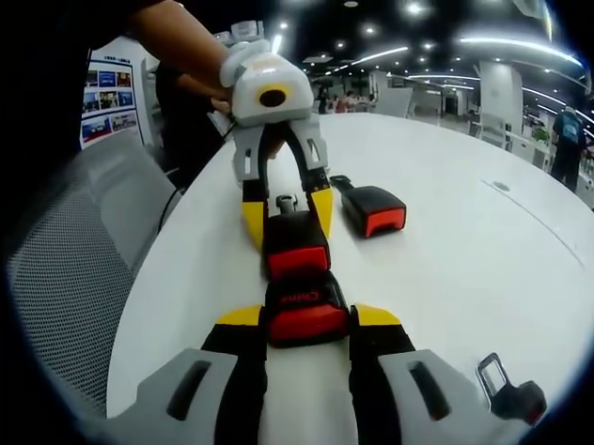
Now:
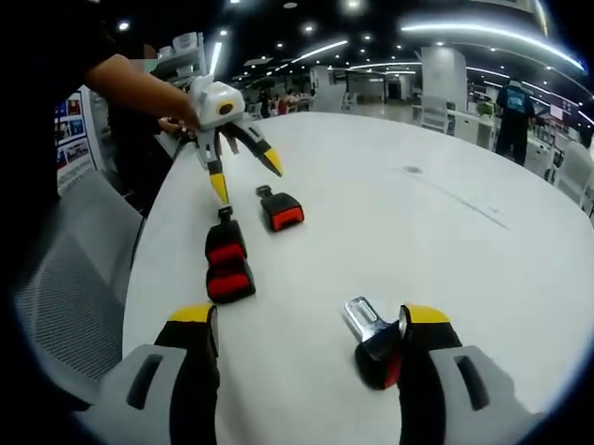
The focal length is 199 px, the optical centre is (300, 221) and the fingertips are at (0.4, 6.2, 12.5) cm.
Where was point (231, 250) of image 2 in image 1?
[309, 256]
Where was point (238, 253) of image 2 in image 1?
[320, 261]
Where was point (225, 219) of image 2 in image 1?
[284, 209]
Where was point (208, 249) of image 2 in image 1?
[267, 248]
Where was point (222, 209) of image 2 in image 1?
[281, 197]
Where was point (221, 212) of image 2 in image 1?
[280, 200]
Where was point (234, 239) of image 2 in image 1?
[311, 241]
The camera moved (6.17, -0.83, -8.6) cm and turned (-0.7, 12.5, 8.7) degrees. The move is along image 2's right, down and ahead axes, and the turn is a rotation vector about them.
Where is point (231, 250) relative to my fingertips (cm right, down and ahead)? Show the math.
In image 1: (309, 256)
Lens distortion: too large to triangulate
Estimated depth ≈ 22.5 cm
Right of the camera ≈ -8.2 cm
Down from the camera ≈ 3.4 cm
Offset = (right, down, depth) - fingertips = (-8.2, 3.4, 22.5) - (0.4, 6.2, 12.5) = (-8.6, -2.8, 10.0) cm
Would closing now pinch that exact spot? no
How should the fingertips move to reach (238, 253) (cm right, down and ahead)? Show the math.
In image 1: (320, 261)
Lens distortion: too large to triangulate
Estimated depth ≈ 22.7 cm
Right of the camera ≈ -7.4 cm
Down from the camera ≈ 3.7 cm
Offset = (right, down, depth) - fingertips = (-7.4, 3.7, 22.7) - (0.4, 6.2, 12.5) = (-7.8, -2.5, 10.2) cm
Would closing now pinch that exact spot? no
